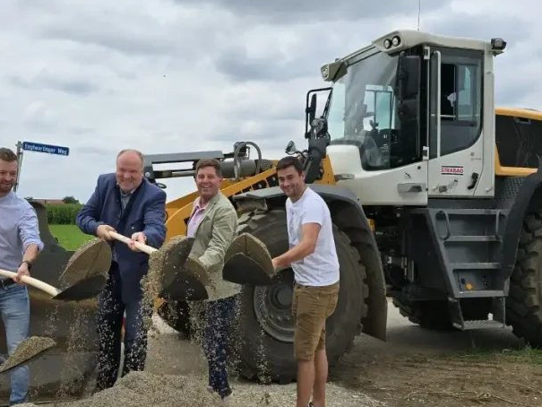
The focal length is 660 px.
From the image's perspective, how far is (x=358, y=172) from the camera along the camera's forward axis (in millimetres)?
6327

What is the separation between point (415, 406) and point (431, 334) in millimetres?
3327

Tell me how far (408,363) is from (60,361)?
10.8ft

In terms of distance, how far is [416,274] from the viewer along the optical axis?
21.3ft

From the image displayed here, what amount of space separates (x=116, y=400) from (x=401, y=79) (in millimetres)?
3966

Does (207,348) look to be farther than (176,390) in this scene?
Yes

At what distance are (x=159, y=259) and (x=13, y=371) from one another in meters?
1.21

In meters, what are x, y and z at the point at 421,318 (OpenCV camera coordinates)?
(1.84, 1.42, 8.34)

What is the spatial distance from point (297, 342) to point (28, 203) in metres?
1.97

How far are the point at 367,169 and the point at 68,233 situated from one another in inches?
528

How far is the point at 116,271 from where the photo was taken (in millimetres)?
4364

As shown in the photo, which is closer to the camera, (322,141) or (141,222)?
(141,222)

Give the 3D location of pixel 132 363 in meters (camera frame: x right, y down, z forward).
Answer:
(-0.94, 1.09, 4.39)

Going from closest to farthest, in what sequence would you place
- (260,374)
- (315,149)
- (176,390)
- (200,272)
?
(176,390)
(200,272)
(260,374)
(315,149)

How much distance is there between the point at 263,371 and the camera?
17.1ft

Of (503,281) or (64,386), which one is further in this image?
(503,281)

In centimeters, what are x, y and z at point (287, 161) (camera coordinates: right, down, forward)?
(10, -26, 420)

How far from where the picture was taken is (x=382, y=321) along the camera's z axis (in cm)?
570

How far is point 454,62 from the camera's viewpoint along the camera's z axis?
643 centimetres

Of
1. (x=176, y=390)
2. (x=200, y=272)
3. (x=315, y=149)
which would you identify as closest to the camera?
(x=176, y=390)

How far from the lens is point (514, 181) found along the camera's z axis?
6740mm

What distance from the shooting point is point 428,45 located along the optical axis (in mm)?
6286

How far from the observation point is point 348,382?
5.60 m
